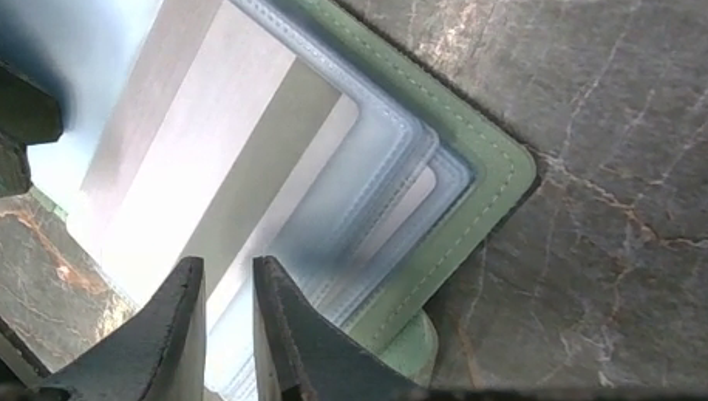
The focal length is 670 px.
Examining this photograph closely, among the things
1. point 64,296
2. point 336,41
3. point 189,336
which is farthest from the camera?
point 64,296

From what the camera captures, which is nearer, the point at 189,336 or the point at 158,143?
the point at 189,336

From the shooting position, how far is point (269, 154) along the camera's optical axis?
14.9 centimetres

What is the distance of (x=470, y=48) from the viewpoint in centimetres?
13.6

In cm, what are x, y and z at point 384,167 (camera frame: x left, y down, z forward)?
(-0.6, -0.7, 14.0)

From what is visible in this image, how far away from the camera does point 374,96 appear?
0.449 feet

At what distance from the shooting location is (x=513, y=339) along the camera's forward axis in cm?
14.5

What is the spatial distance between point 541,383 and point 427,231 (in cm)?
3.8

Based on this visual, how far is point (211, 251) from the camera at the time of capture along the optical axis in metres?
0.16

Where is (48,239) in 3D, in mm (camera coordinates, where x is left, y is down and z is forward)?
(103, 13, 213)

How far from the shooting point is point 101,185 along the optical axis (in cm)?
17.5

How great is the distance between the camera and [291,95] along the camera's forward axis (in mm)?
143

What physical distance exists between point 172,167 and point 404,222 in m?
0.06

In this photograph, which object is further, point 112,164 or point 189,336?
point 112,164

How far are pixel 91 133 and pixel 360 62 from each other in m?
0.08

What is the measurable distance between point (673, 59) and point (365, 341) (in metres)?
0.08

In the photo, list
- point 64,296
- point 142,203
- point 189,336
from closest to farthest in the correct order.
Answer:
point 189,336 < point 142,203 < point 64,296

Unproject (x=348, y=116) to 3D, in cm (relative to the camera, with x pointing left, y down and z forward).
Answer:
(0.2, -1.7, 13.9)

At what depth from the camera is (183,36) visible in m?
0.15

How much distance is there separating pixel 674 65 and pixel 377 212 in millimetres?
59

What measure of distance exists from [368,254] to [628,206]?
0.167 ft

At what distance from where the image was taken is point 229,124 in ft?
0.50

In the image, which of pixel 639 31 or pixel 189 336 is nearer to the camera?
pixel 189 336
